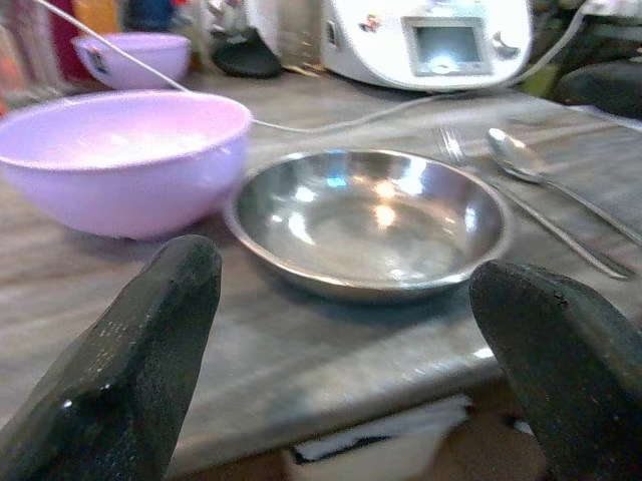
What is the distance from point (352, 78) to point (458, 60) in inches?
6.78

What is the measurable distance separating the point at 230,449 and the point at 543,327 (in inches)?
4.78

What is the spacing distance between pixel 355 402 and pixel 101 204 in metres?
0.153

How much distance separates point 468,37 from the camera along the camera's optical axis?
55.8cm

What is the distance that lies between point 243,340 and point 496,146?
28.1 centimetres

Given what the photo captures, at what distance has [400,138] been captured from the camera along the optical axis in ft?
1.363

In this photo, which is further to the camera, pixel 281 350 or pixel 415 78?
pixel 415 78

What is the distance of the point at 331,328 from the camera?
0.192 m

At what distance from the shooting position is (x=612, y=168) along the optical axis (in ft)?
1.207

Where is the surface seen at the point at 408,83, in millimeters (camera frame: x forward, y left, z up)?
(530, -108, 204)

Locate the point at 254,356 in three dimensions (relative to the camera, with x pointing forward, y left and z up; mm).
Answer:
(176, 31, -50)

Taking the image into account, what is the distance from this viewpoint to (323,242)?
0.245 meters

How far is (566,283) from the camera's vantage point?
7.8 centimetres

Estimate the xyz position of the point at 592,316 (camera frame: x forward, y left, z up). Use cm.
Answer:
(6.7, -4.4, -1.2)

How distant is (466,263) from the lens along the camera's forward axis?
21.8 centimetres

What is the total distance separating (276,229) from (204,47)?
531mm

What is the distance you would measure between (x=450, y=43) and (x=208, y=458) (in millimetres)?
572

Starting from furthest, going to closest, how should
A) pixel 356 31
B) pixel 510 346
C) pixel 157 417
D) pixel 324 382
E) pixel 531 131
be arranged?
pixel 356 31 > pixel 531 131 > pixel 324 382 > pixel 510 346 > pixel 157 417

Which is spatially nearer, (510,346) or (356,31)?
(510,346)

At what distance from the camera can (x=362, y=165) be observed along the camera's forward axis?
0.285 metres

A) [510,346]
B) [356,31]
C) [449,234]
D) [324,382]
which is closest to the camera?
[510,346]

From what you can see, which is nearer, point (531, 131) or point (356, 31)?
point (531, 131)

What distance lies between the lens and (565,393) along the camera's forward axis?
0.227ft
